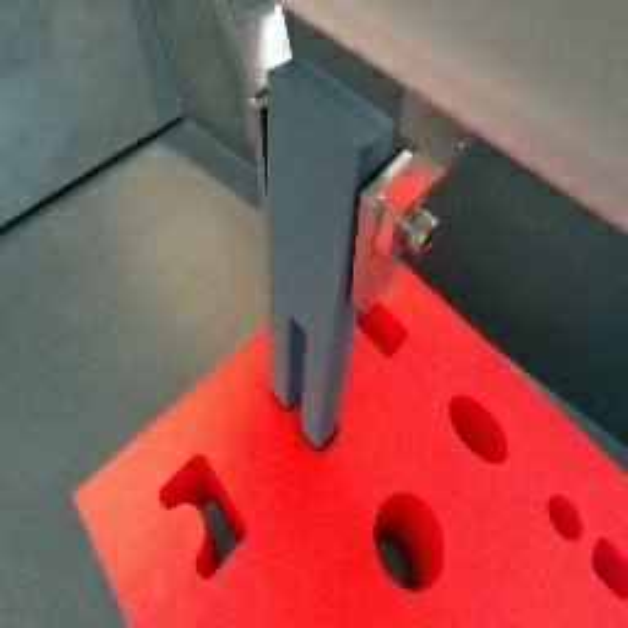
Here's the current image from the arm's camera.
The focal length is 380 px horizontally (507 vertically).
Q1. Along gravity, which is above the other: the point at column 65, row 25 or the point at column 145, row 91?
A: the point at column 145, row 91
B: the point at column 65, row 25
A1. B

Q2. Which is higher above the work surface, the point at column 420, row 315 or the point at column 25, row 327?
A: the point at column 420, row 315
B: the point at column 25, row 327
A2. A

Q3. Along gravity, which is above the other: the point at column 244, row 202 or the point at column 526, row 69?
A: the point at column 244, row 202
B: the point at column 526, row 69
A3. B

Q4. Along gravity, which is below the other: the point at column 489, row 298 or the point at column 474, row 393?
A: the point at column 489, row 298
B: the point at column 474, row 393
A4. A

